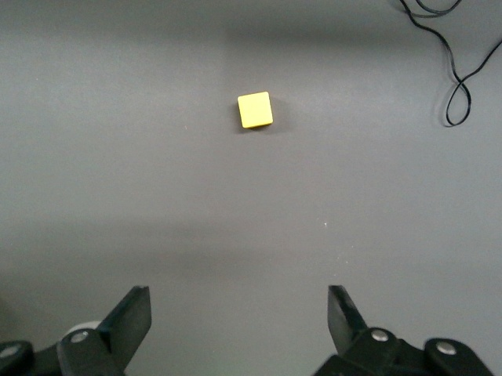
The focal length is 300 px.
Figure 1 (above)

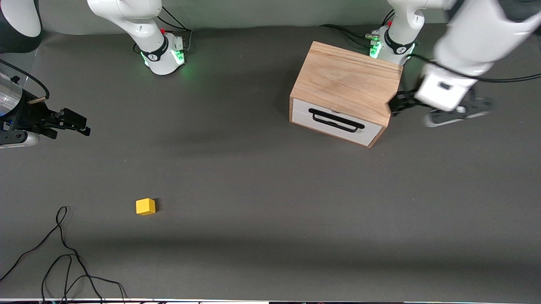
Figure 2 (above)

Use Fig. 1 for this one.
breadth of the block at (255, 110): 5.4 cm
